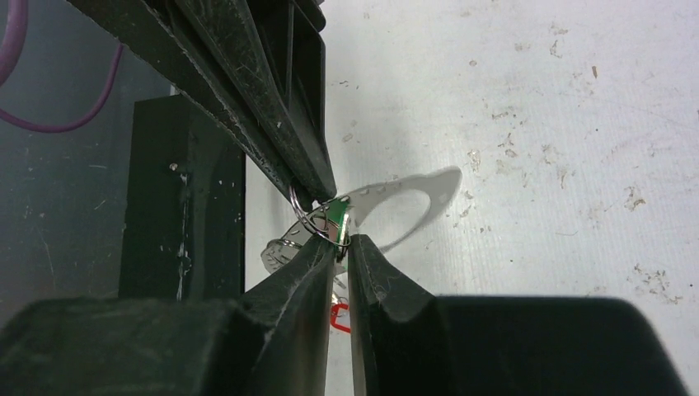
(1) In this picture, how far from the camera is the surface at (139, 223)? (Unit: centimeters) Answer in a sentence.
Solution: Measured from the camera, the surface at (139, 223) is 37.7cm away.
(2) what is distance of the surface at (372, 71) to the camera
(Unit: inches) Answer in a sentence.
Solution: The estimated depth of the surface at (372, 71) from the camera is 14.6in.
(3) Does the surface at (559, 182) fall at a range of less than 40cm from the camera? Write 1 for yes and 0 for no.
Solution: 1
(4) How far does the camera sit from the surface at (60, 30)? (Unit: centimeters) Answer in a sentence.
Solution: The surface at (60, 30) is at a depth of 46.4cm.
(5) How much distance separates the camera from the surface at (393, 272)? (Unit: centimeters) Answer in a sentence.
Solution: The distance between the lens and the surface at (393, 272) is 9.8cm.
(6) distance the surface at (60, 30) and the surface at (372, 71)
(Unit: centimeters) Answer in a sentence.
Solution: As the crow flies, the surface at (60, 30) to the surface at (372, 71) is 42.2cm.
